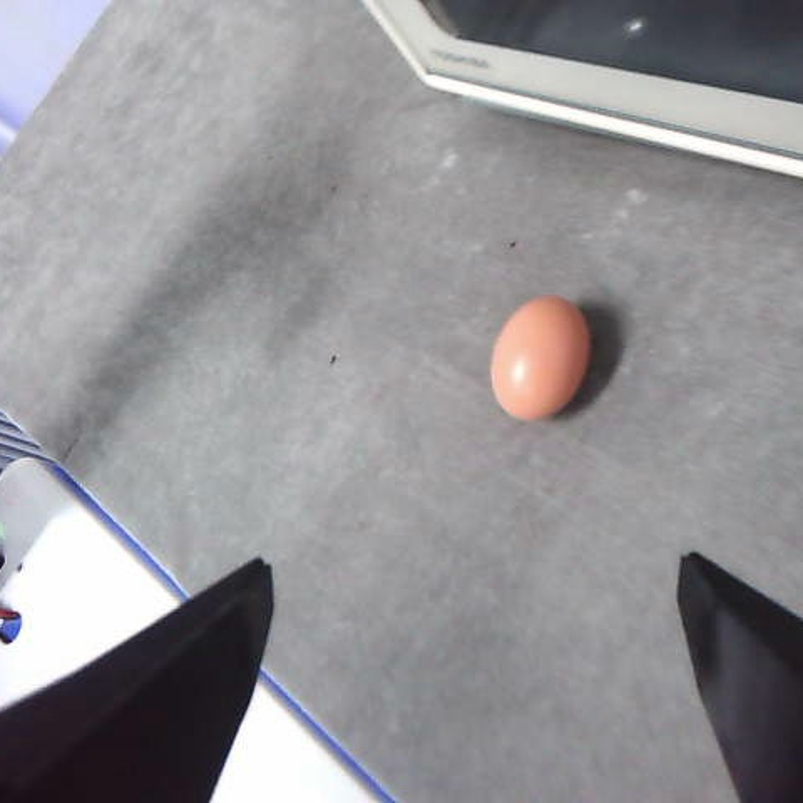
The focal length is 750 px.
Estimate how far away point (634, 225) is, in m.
0.377
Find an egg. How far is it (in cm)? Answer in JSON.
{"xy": [541, 352], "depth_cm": 33.4}
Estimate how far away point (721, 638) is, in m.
0.104
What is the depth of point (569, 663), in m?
0.316
